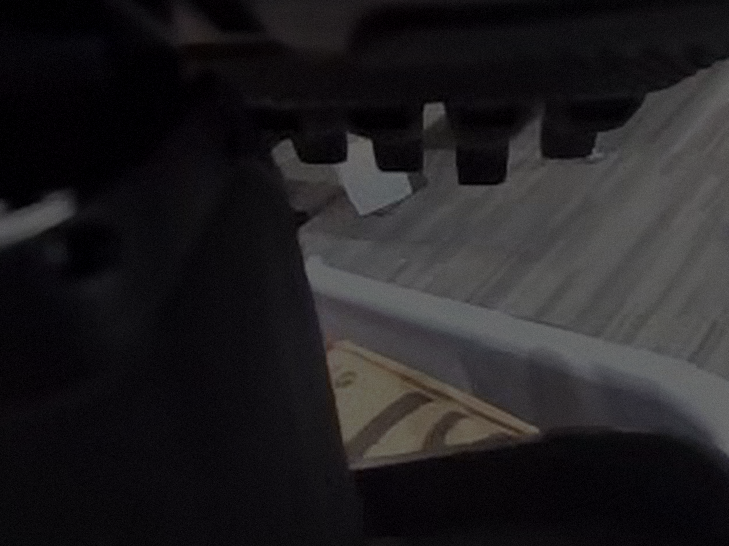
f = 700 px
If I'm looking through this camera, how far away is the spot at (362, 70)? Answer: Approximately 6.7 cm.
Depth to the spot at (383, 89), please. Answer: Approximately 7.1 cm.
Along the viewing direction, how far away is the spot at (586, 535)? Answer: Approximately 18.9 cm.
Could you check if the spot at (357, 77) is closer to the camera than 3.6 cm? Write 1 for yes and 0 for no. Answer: 0
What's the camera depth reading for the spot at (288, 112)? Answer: Approximately 8.5 cm.
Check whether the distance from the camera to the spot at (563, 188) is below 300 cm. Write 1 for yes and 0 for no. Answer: 1
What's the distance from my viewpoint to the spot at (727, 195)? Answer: Approximately 125.1 cm.
